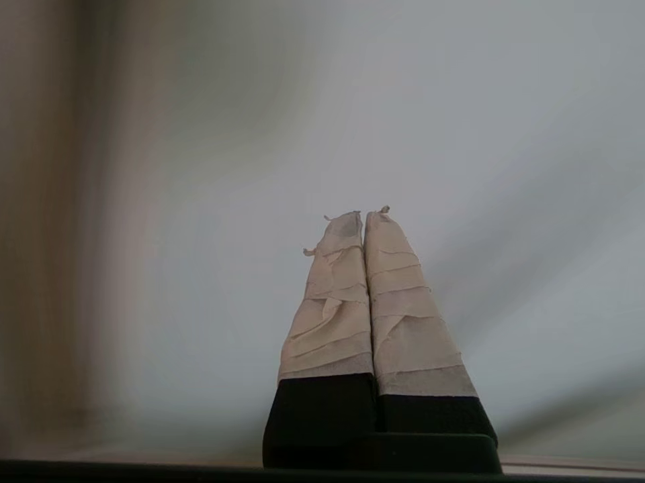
Along the viewing direction, how far away is the point at 564,148?
[1] 0.151 metres [2] 0.100 metres [3] 0.340 metres [4] 0.226 metres
Answer:
[3] 0.340 metres
What's the range from the camera to the point at 575,347?
[1] 1.195 metres [2] 0.551 metres
Answer:
[2] 0.551 metres
Camera distance of the point at 453,206?
[1] 0.378 metres [2] 0.106 metres [3] 0.200 metres
Answer:
[1] 0.378 metres
quick check: the point at 435,121 or the point at 564,378 closer to cam?
[1] the point at 435,121 [2] the point at 564,378
Answer:
[1] the point at 435,121
